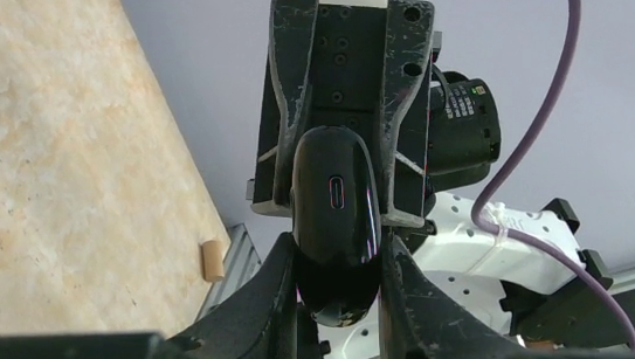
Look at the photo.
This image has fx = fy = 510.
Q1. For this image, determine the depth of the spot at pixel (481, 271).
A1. ~419 millimetres

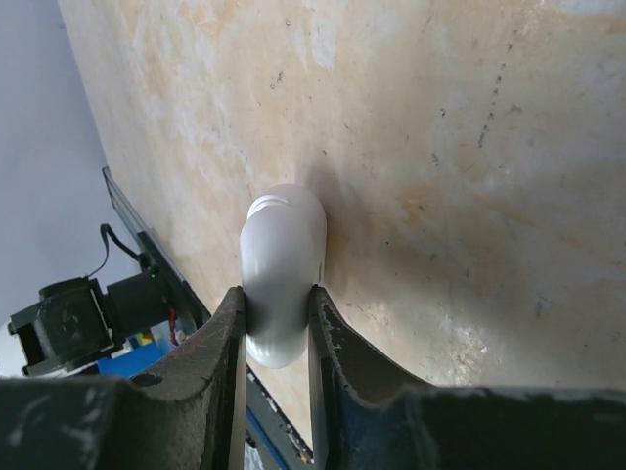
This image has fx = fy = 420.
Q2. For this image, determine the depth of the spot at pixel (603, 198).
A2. ~78 millimetres

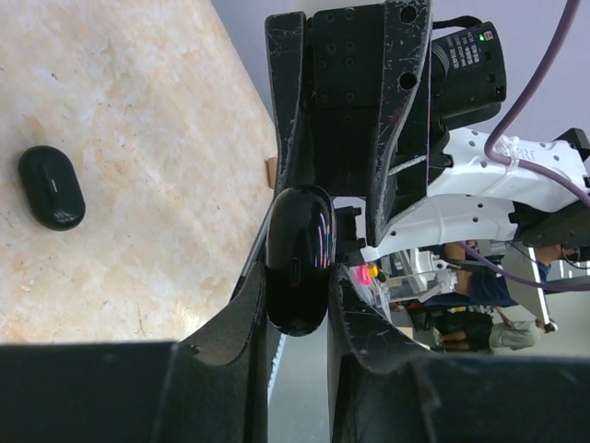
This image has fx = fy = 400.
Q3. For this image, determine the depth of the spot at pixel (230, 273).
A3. ~520 millimetres

